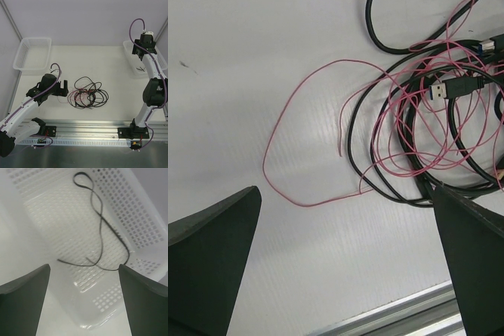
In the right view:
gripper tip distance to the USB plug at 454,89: 15.2 cm
